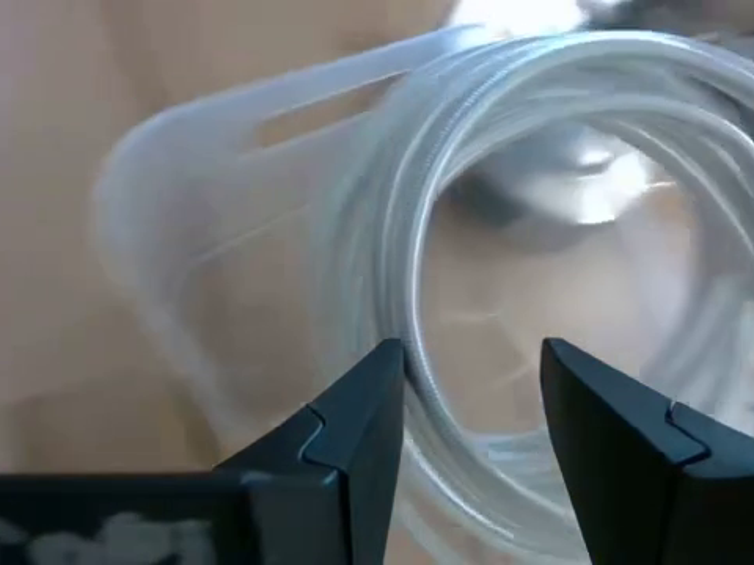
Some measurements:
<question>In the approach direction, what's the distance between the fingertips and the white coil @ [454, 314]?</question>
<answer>0.106 meters.</answer>
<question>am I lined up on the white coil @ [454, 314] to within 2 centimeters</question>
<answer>No.</answer>
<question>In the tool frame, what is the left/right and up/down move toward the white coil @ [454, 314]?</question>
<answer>Left 0.002 meters, down 0.036 meters.</answer>
